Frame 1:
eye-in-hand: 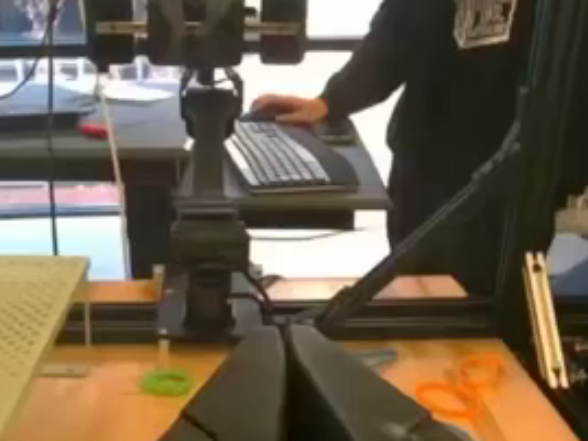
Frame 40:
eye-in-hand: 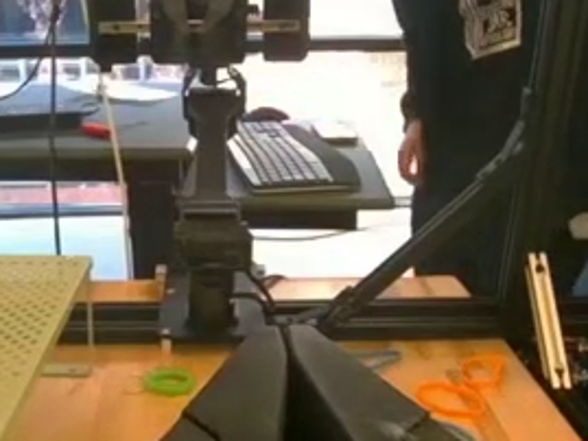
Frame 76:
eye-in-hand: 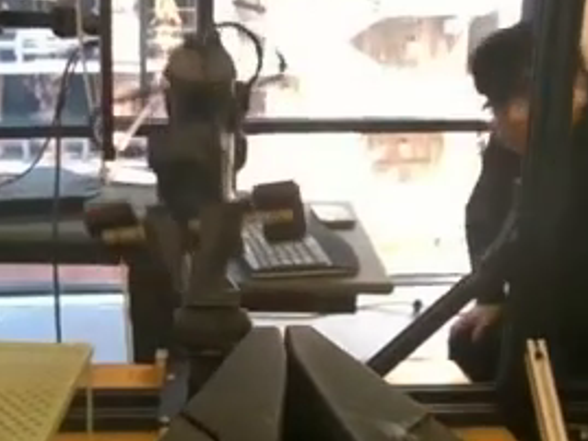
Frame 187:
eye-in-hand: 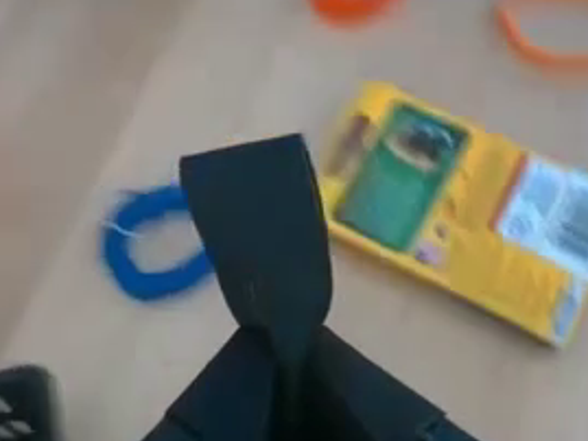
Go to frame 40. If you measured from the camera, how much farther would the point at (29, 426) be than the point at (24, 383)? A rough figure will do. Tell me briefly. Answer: by 16 centimeters
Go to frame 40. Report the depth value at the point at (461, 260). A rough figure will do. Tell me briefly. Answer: That's 99 centimeters.
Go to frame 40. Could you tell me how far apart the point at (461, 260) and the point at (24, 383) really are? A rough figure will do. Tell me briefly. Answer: Looks like 65 centimeters.
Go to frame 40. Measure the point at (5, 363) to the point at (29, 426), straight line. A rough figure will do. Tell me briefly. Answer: They're about 17 centimeters apart.
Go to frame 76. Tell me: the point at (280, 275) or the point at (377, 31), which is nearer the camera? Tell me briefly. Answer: It looks like the point at (280, 275) is nearer.
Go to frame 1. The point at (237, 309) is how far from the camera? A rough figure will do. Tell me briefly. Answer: Depth: 85 centimeters.
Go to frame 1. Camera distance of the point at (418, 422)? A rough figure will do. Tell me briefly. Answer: Estimated at 8 centimeters.
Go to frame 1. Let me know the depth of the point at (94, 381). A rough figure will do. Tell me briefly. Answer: Roughly 73 centimeters.
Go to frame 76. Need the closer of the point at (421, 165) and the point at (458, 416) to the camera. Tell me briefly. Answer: Pretty sure it's the point at (458, 416).
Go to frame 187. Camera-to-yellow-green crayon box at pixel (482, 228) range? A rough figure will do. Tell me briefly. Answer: It's about 28 centimeters away.
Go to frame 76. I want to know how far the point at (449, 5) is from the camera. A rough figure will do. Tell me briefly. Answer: Estimated at 310 centimeters.
